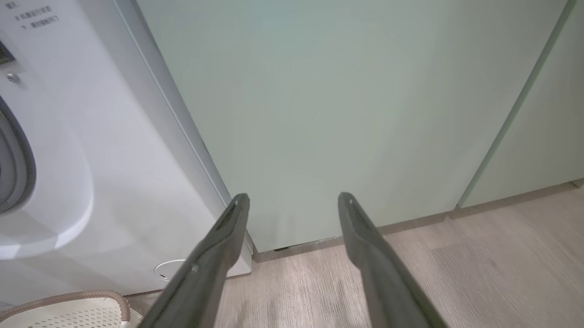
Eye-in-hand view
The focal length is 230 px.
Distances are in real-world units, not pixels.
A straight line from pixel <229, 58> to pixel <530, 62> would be 36.0 cm long.
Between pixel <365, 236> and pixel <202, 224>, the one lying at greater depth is pixel <202, 224>.
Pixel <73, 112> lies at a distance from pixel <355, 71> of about 28.0 cm.
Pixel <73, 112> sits 20.1 cm from the camera.
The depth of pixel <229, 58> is 20.7 cm.
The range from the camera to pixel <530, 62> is 26.1 cm.
